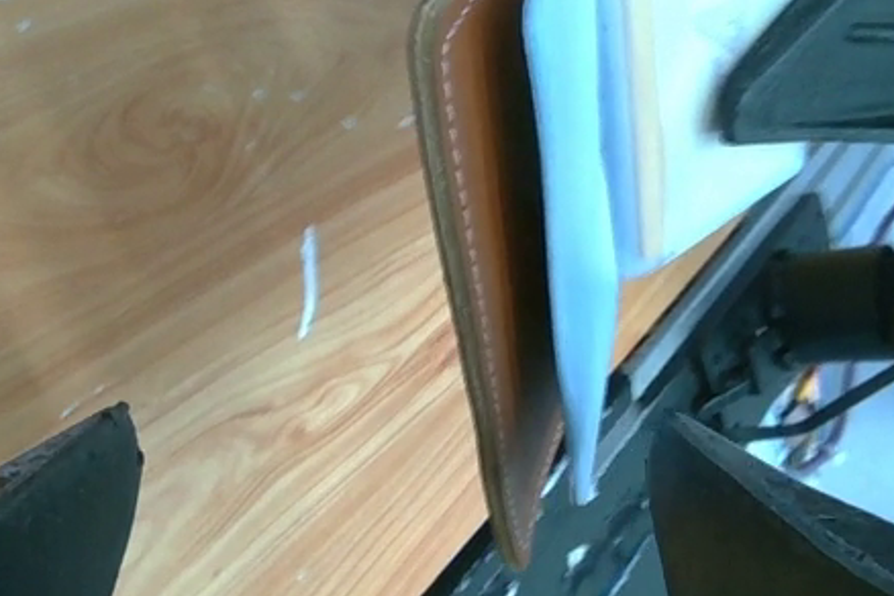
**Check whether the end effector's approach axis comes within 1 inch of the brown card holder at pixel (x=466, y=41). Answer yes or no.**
No.

